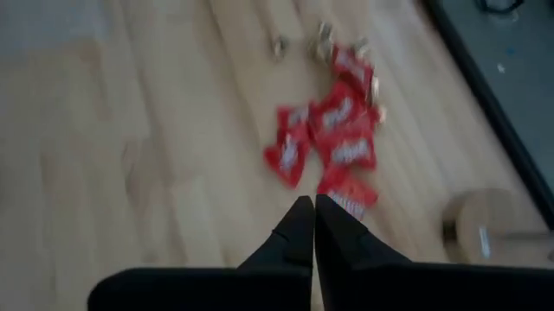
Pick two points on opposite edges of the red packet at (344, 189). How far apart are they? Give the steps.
Real size ≈ 7.6 cm
Opposite edges: (324, 176), (370, 207)
Size in pixels = √((370 - 324)² + (207 - 176)²) = 55 px
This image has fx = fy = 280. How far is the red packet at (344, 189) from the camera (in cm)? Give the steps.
Depth = focal length · real size / size in pixels = 280 · 7.6 / 55 = 38.7 cm
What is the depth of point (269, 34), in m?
0.462
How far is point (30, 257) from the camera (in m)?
0.324
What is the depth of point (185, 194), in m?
0.370
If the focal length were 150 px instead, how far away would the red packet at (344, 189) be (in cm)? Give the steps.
Depth = focal length · real size / size in pixels = 150 · 7.6 / 55 = 20.7 cm
